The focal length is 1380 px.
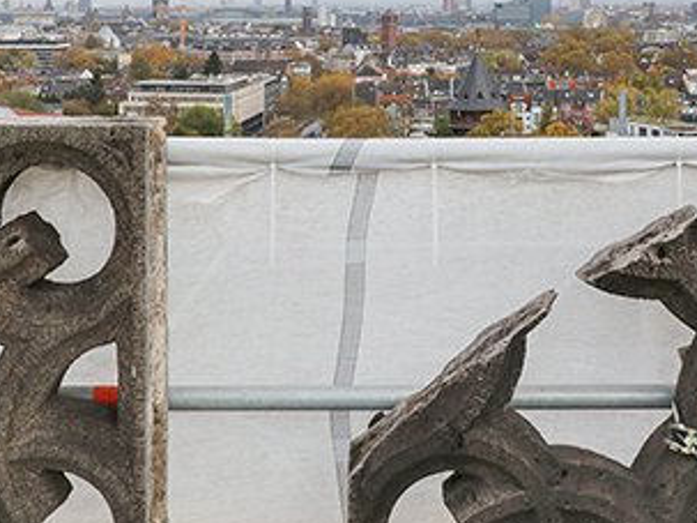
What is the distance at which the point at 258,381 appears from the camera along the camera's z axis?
13.1 feet

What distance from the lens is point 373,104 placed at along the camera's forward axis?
56097 millimetres

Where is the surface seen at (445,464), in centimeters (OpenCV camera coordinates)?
(25, 52, 365)

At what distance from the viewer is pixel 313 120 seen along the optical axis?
4901 centimetres

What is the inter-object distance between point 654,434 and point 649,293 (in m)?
0.38

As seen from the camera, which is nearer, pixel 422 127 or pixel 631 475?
pixel 631 475

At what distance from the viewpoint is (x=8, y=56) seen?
55.4 m

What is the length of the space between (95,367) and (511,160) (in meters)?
1.33

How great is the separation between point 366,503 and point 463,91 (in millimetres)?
52432

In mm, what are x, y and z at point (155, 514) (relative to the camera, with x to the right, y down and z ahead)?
(-522, 679, 3812)

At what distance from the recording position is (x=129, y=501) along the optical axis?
3.71 m

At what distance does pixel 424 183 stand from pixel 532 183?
31 centimetres

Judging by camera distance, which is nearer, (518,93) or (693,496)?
(693,496)

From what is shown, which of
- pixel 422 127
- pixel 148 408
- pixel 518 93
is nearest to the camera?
pixel 148 408

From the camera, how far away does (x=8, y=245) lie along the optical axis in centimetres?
369

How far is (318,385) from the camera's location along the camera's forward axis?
397 centimetres

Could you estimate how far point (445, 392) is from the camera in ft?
11.7

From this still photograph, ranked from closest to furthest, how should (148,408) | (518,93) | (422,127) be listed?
(148,408), (422,127), (518,93)

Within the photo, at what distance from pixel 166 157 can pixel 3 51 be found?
184 ft

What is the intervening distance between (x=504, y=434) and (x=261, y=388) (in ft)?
2.33

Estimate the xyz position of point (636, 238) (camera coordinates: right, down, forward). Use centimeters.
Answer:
(77, -6, 373)

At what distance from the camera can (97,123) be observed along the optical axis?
3.58 meters
